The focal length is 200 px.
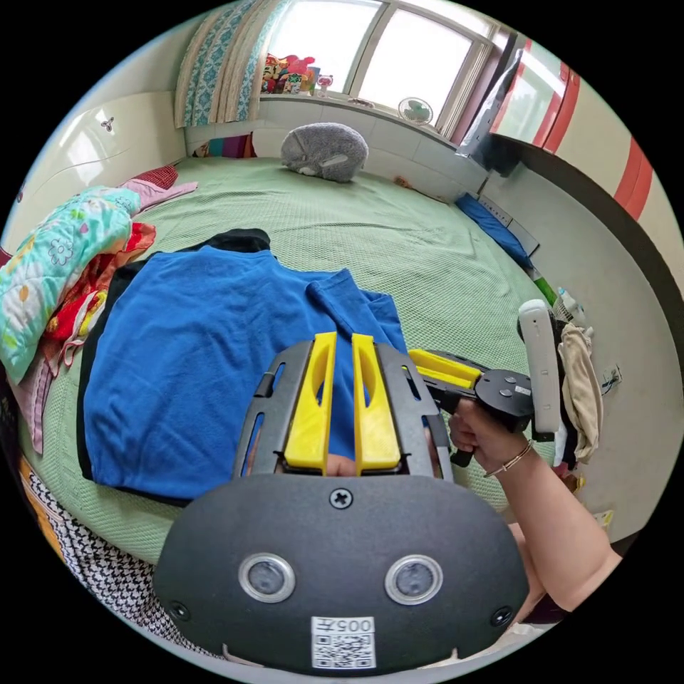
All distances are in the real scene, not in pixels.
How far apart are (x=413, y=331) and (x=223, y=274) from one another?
29.1 centimetres

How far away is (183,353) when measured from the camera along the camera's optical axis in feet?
0.52

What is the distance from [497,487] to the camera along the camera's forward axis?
206 mm

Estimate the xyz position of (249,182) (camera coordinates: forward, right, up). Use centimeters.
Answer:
(53.1, -34.9, 59.4)

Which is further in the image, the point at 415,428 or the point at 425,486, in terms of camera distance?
the point at 415,428

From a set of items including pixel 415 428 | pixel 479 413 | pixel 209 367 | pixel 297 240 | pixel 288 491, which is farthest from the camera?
pixel 297 240

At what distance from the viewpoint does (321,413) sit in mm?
77

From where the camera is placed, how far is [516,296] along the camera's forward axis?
52.9cm

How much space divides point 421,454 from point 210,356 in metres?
0.20

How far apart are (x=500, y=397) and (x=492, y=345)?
280mm

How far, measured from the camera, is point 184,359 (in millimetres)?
158

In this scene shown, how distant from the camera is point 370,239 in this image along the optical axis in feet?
1.45

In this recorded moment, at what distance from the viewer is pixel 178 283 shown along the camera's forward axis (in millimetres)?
191

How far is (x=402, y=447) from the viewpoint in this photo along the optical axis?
0.213ft

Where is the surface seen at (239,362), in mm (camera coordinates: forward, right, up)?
(182, -105, -16)

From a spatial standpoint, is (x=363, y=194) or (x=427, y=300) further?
(x=363, y=194)

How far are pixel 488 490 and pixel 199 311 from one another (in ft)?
1.47

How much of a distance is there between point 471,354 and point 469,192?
155.7cm

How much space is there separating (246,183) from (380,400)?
83.8cm

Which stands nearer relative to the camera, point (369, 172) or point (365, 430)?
point (365, 430)

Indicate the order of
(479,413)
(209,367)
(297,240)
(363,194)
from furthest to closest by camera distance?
(363,194)
(297,240)
(209,367)
(479,413)

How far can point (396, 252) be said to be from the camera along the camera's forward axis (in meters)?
0.43

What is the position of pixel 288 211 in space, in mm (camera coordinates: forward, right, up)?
(436, -144, 345)
